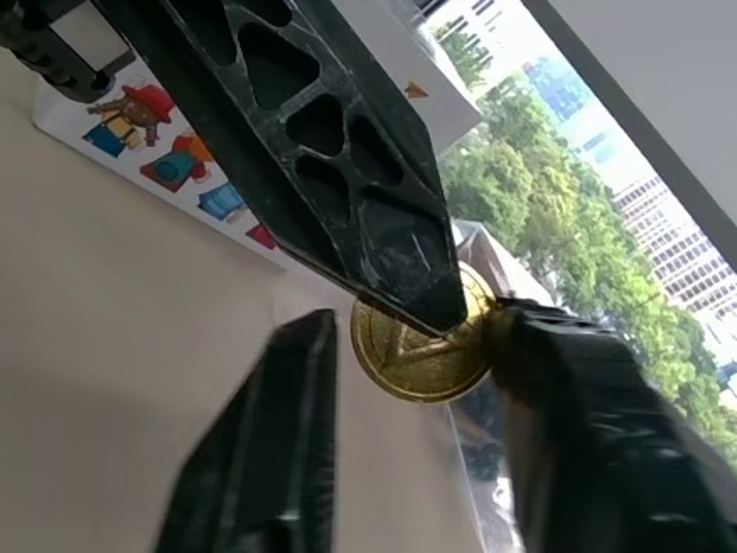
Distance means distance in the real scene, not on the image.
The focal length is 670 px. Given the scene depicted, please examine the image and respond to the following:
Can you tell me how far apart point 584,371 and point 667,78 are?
73.9 cm

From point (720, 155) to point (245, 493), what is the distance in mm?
720

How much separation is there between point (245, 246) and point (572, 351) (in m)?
0.296

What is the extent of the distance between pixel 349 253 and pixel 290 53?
0.028 meters

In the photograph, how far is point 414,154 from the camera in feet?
0.303

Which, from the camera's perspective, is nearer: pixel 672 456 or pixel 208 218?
pixel 672 456

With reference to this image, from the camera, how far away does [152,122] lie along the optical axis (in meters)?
0.295

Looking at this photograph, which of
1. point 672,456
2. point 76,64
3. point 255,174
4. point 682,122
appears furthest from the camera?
point 682,122

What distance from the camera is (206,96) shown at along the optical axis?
8.4 centimetres

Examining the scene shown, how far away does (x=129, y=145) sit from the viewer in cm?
29.8

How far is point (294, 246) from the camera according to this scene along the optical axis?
85 millimetres

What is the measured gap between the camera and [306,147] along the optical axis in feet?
0.275

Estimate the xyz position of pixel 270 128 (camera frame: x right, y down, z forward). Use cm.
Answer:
(-1.2, -1.8, 8.3)

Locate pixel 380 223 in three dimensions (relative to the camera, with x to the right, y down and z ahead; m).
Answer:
(0.002, -0.007, 0.090)

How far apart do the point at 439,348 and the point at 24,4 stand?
89 millimetres

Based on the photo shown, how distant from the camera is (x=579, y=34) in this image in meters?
0.776

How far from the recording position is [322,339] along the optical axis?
82 mm

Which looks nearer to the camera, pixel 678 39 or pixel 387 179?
pixel 387 179

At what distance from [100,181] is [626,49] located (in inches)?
25.34

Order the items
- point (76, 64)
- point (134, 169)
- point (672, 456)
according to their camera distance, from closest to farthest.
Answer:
point (672, 456), point (76, 64), point (134, 169)

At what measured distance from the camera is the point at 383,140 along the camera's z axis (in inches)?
3.55

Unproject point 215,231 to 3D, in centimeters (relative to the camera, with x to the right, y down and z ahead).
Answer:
(-7.9, -2.3, 34.3)

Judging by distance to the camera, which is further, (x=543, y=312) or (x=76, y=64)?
(x=76, y=64)
